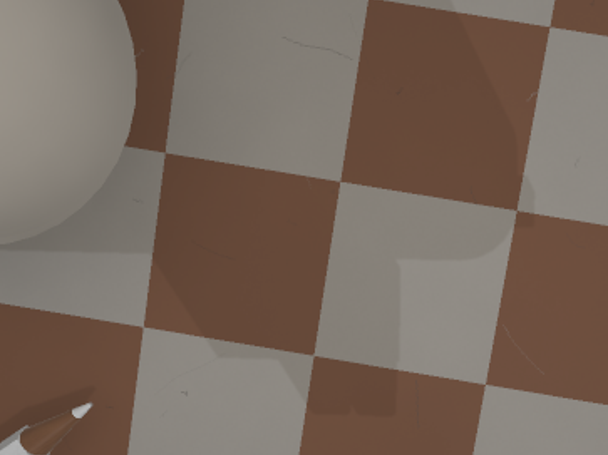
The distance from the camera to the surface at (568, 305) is 4.0 inches.
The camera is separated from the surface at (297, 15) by 5.0 inches.
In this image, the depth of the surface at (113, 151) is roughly 5.2 inches.
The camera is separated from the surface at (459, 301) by 4.3 inches.
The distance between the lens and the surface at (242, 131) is 5.0 inches.
